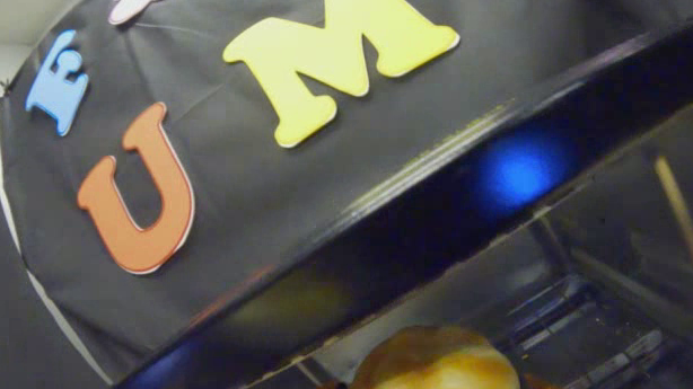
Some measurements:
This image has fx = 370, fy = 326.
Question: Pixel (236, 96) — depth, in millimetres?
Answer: 628 mm

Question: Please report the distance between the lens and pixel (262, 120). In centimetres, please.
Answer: 61.7 cm

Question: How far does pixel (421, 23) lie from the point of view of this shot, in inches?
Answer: 21.7 in

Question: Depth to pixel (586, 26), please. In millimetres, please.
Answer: 471 mm

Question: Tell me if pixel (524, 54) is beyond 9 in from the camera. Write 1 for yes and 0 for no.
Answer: 1

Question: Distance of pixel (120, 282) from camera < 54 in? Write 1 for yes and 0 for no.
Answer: 1

